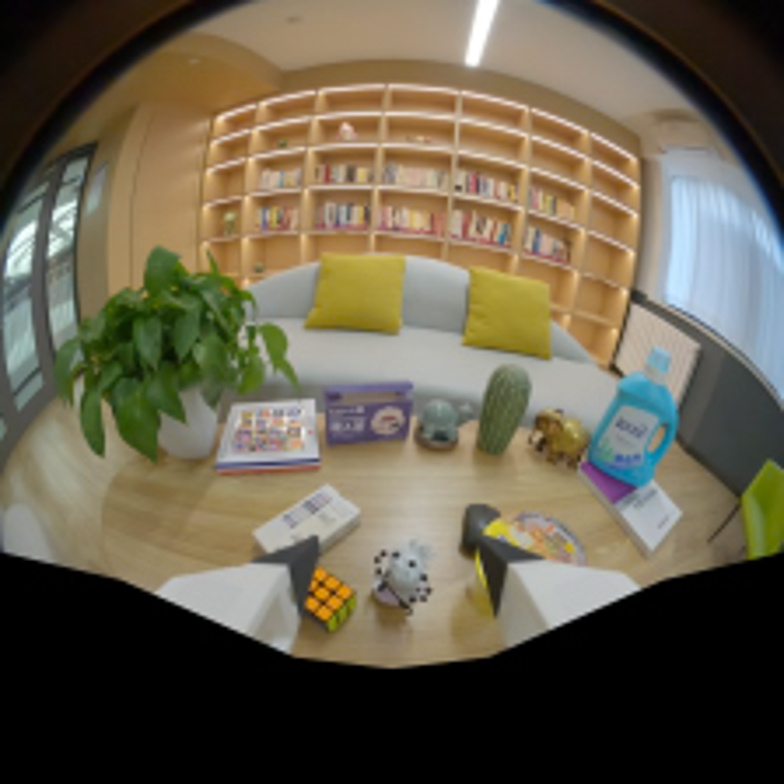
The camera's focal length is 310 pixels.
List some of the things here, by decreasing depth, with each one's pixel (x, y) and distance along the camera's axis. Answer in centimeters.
1. yellow pillow: [355, 292], 125.7 cm
2. yellow pillow: [509, 313], 121.6 cm
3. gray teapot: [439, 425], 56.6 cm
4. purple box: [379, 411], 56.0 cm
5. golden elephant figurine: [554, 435], 53.5 cm
6. book: [257, 435], 52.9 cm
7. green cactus: [505, 397], 50.8 cm
8. blue detergent bottle: [642, 404], 42.3 cm
9. book: [327, 516], 39.5 cm
10. rubik's cube: [330, 600], 26.4 cm
11. cow figurine: [400, 575], 26.1 cm

